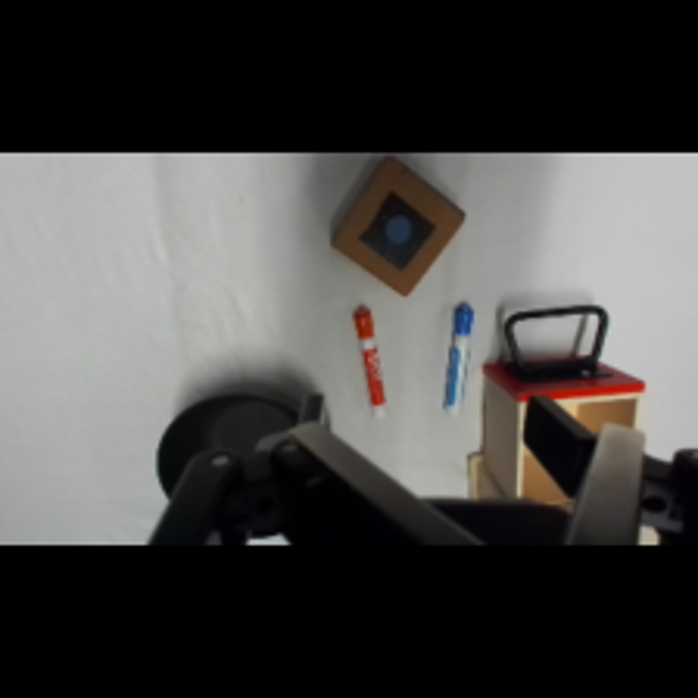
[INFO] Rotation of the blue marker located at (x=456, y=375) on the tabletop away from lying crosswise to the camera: 89 degrees
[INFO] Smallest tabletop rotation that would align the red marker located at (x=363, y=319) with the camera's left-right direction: 79 degrees
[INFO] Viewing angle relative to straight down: 20 degrees
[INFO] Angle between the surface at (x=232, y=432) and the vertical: 89 degrees
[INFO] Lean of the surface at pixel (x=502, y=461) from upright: 1 degree
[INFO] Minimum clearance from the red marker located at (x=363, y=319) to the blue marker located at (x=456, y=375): 7 centimeters
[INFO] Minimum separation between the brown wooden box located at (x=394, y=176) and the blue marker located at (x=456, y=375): 6 centimeters
